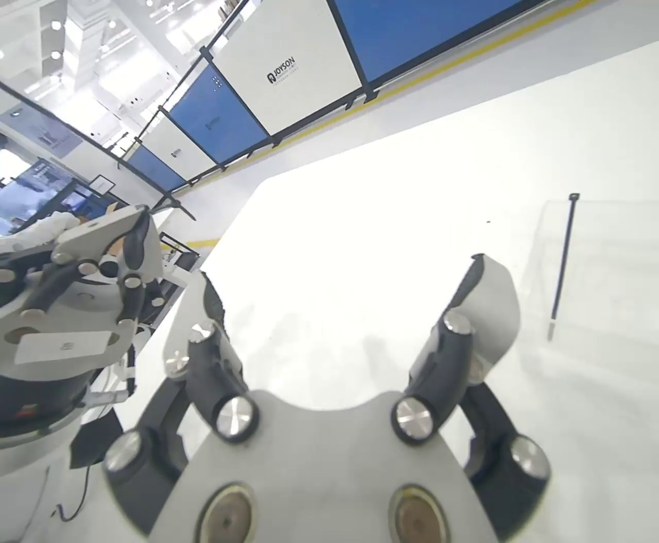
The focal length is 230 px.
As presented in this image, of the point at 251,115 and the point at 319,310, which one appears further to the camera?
the point at 251,115

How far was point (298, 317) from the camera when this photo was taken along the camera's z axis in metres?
0.29

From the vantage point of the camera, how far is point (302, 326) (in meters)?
0.28

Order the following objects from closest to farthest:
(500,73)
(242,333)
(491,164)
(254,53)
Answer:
1. (491,164)
2. (242,333)
3. (500,73)
4. (254,53)

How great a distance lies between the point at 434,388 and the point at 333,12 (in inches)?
92.95

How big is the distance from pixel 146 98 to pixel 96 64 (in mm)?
657

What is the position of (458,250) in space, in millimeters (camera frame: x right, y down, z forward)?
(111, -4, 229)

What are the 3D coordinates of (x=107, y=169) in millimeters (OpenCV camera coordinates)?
(-3532, -1244, 3381)

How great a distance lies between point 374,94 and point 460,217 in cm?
215.8

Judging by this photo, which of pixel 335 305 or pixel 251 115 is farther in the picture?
pixel 251 115

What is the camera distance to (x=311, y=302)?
0.29 metres

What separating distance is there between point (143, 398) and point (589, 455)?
1.683 ft

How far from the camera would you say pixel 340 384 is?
21.9 centimetres

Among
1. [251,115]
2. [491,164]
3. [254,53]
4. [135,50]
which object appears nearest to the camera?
[491,164]

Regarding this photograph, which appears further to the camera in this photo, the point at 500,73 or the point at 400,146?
the point at 500,73

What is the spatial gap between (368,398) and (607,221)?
0.777 ft

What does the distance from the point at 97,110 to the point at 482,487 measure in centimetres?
547.6

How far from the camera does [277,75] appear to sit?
2.15 metres

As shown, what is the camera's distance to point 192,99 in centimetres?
261.3

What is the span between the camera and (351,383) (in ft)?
0.70

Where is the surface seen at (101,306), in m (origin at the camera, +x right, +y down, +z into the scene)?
(-0.172, 0.036, 0.161)

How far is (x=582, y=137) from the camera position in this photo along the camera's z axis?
0.22 m

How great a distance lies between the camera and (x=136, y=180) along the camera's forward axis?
11.980 feet
